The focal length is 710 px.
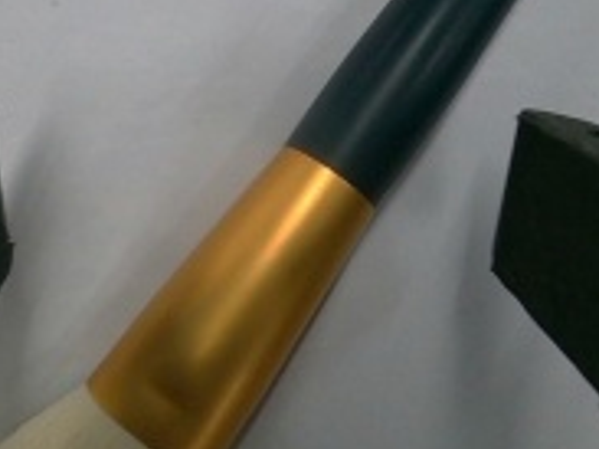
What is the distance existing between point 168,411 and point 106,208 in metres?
0.034

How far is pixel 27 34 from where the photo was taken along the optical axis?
0.109 metres

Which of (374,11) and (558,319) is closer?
(558,319)

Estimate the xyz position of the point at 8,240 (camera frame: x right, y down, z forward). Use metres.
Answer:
(-0.043, 0.002, 0.100)

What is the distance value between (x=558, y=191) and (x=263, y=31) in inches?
2.03

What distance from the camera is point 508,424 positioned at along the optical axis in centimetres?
12.4

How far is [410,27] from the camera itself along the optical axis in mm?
110

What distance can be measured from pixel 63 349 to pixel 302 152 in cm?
4.9

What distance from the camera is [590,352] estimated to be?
0.298 ft

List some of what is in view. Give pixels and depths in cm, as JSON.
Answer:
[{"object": "makeup brush", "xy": [240, 319], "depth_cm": 10.1}]

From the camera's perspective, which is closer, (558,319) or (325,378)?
(558,319)

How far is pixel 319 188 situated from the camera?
10.4 cm

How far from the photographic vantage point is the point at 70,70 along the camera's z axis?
11.0 cm

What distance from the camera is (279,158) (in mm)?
108

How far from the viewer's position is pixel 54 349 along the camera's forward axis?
0.363 ft

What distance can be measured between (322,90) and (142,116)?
0.097 ft

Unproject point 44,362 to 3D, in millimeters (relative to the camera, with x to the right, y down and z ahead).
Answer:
(-41, 22, 110)
